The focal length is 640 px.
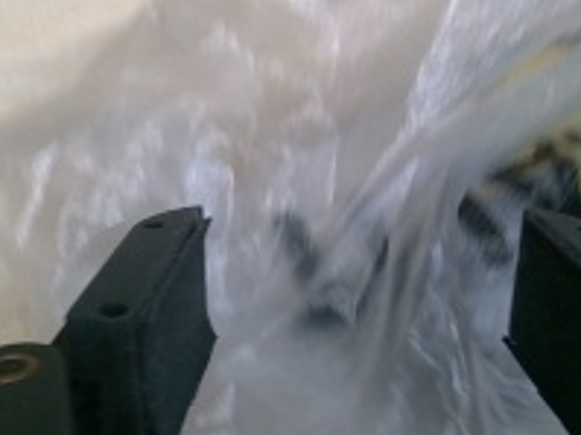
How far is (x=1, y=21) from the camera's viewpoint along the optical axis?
0.544ft

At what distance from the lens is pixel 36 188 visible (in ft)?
0.516

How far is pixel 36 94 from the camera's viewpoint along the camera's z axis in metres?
0.163

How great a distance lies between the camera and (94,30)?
172 mm

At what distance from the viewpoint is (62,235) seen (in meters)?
0.156

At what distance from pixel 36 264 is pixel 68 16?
2.60 inches

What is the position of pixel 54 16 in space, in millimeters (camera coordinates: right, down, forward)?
(-61, -52, 170)

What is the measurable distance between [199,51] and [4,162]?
0.059 metres

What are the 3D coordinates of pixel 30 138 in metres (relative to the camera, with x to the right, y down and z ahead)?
(-0.064, -0.019, 0.160)

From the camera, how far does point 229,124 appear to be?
174 millimetres

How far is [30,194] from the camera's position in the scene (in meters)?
0.157

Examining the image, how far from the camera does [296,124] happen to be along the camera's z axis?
17.8cm

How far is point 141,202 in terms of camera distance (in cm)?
16.3

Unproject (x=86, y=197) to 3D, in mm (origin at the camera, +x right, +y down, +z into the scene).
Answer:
(-50, -5, 160)
